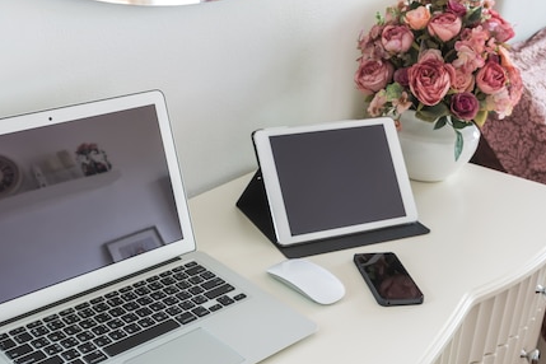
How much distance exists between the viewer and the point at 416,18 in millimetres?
1244

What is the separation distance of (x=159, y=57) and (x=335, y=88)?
0.51m

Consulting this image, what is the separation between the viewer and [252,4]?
1.21 meters

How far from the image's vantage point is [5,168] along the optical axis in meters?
0.84

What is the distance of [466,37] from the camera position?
48.5 inches

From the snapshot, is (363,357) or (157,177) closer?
(363,357)

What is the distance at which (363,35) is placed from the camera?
4.71 ft

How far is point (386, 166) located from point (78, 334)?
596 millimetres

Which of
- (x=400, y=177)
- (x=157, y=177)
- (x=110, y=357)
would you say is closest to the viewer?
(x=110, y=357)

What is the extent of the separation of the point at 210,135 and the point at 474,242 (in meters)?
0.49

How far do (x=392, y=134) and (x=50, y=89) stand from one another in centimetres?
57

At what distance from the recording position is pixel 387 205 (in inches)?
45.4

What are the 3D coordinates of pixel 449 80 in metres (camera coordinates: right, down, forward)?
(0.31, -0.18, 1.20)

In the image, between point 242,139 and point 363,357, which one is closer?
point 363,357

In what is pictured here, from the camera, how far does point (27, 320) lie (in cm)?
84

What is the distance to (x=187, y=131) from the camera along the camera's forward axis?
1.18m

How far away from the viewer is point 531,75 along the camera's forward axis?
168cm

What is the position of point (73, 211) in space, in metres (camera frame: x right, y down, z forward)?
(-0.26, 0.04, 0.89)

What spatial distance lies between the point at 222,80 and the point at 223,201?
21 centimetres

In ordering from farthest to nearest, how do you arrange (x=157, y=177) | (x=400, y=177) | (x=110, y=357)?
(x=400, y=177), (x=157, y=177), (x=110, y=357)

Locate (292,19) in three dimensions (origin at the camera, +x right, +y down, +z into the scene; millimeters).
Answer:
(36, -302, 1302)

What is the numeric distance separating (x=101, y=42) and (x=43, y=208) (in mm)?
269
